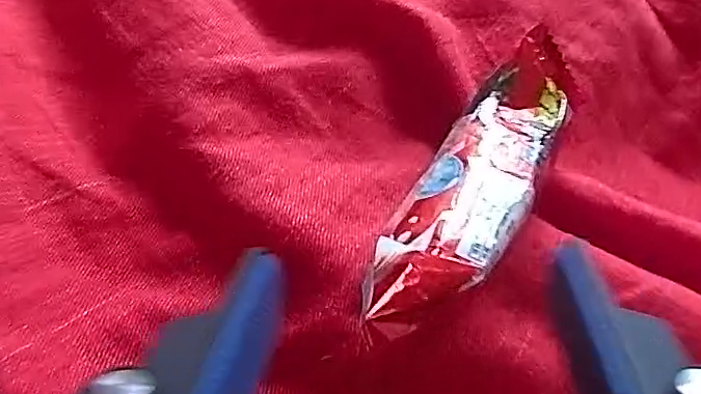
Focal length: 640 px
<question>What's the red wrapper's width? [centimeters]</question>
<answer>2.3 cm.</answer>
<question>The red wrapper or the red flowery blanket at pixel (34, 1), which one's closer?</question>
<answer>The red wrapper.</answer>
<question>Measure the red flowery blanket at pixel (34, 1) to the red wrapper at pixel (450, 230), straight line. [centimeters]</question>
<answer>13.0 cm.</answer>
